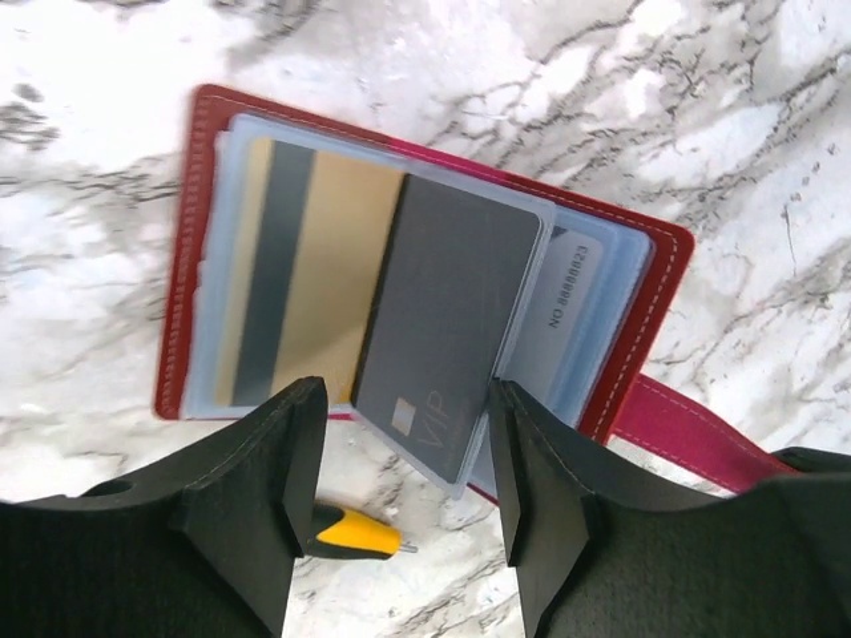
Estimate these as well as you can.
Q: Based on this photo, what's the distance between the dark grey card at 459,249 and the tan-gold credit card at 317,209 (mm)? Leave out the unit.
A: 45
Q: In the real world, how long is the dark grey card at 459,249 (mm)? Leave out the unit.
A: 85
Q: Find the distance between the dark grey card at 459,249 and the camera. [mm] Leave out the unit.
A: 156
